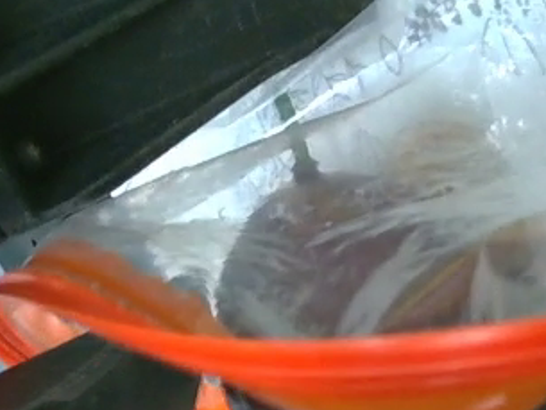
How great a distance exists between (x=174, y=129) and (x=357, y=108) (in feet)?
0.170

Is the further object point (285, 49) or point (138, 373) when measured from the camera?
point (285, 49)

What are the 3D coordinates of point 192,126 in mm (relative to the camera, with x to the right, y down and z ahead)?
(-14, -14, 130)

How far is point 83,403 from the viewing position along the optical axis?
88mm

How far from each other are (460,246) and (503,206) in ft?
0.047

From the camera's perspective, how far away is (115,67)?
124 millimetres

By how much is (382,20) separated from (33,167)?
78 millimetres

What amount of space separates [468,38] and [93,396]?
9.5cm

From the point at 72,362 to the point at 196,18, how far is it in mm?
62

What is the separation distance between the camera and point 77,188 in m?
0.120

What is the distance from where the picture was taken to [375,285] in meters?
0.113

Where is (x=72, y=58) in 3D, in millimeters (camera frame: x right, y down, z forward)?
(-33, -24, 120)

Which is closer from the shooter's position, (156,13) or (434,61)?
(156,13)

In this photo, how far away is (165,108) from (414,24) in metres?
0.055

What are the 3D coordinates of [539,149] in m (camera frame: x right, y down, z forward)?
(0.051, -0.011, 0.130)

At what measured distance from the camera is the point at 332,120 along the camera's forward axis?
16.8 centimetres

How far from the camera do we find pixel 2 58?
0.112 metres

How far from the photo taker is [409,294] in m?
0.112

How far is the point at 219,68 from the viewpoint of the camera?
13.3cm

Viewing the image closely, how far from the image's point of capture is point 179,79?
0.130 meters
